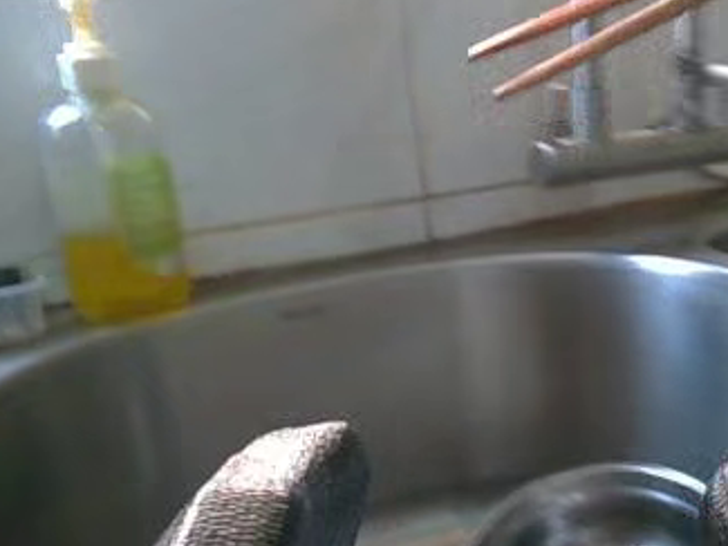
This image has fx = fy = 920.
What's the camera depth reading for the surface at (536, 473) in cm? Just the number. 64.1
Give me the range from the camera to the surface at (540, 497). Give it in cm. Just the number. 56.3
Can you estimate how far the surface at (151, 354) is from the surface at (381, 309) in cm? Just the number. 15.3
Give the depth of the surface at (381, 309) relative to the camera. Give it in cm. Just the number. 61.9
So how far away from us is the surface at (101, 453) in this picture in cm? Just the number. 52.9
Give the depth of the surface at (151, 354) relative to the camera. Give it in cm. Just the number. 56.1
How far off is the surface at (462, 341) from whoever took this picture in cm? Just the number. 63.0
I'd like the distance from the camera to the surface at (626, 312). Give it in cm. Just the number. 58.9
